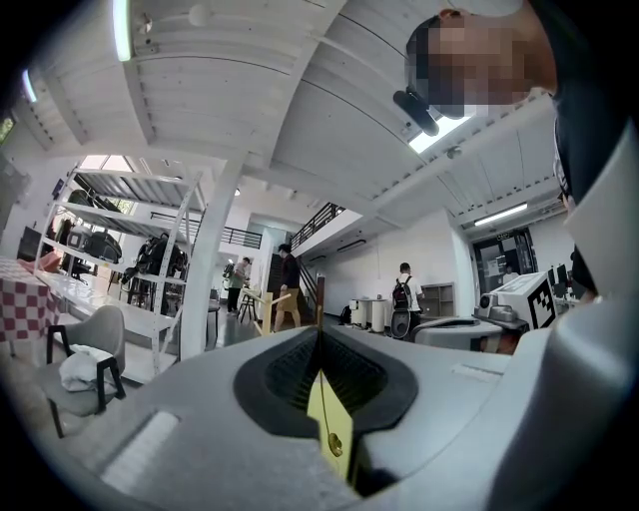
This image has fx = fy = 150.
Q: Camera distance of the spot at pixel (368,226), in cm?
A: Looks like 430 centimeters.
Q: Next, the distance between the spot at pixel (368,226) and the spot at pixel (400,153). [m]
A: Around 2.53 meters, point to point.
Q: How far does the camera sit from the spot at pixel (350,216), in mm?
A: Close to 3734 millimeters.
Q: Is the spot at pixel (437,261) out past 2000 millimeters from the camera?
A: yes
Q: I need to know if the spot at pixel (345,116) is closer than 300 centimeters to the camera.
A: yes
